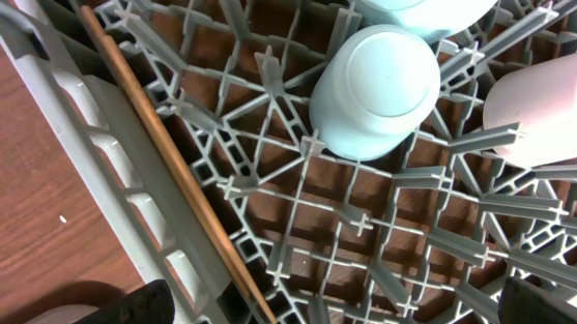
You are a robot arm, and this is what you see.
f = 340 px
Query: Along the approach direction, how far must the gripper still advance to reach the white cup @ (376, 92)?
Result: 0.102 m.
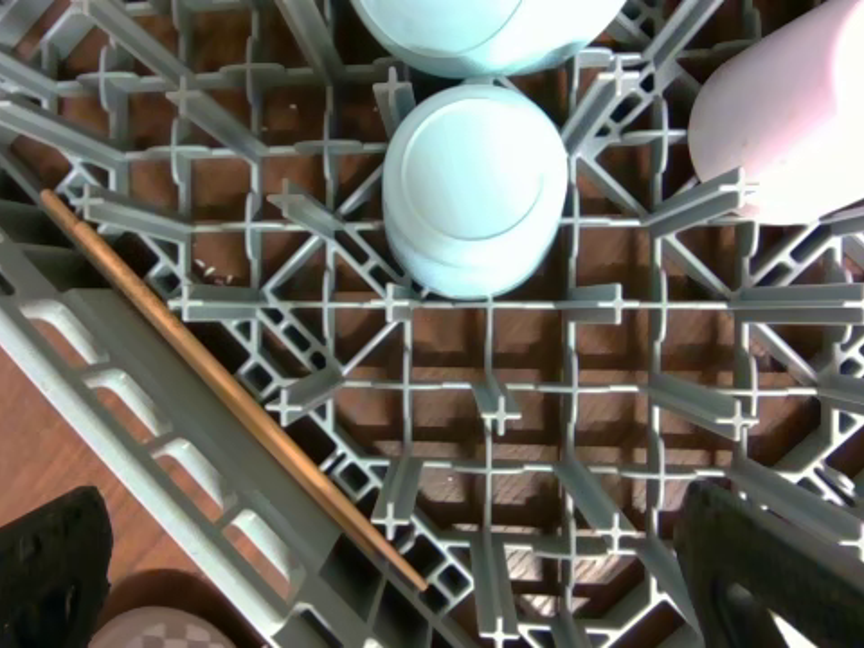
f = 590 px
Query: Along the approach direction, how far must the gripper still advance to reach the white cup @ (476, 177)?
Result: 0.109 m.
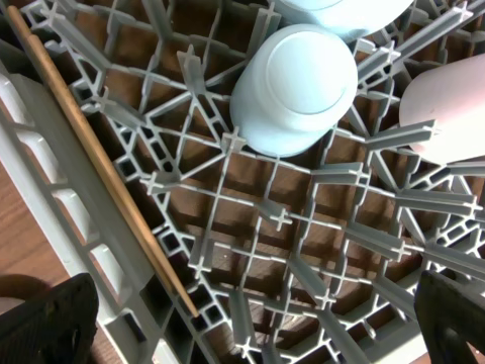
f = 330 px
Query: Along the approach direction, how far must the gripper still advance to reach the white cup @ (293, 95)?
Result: 0.101 m.
